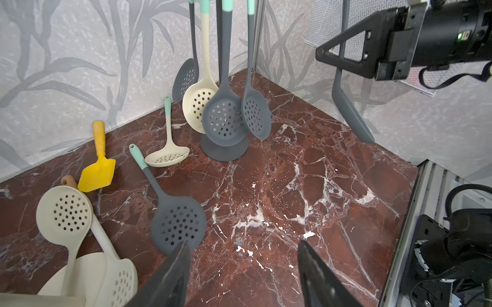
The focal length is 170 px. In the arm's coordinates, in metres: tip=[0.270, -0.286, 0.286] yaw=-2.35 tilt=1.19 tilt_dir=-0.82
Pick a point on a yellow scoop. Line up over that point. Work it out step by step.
Yellow scoop: pixel (96, 177)
Going straight down, the gripper lands at: (230, 292)
Offset right in the picture ≈ -0.312 m
Offset up in the picture ≈ 0.192 m
Picture right, in the arm's axes = (cos(yaw), sin(yaw)) = (cos(-2.35), sin(-2.35)) = (-0.703, -0.711)
Picture up, in the arm's axes = (-sin(yaw), cos(yaw)) = (0.711, -0.703)
Move = offset right × picture right + offset up × picture up = -0.312 × (-0.703, -0.711) + 0.192 × (0.711, -0.703) = (0.356, 0.087) m
Target = tip + move = (0.270, -0.286) + (0.356, 0.087) = (0.626, -0.199) m
Distance to move = √(0.356² + 0.087²) = 0.366 m
Lined up to begin with (within 0.02 m)? 0.366 ≥ 0.02, so no
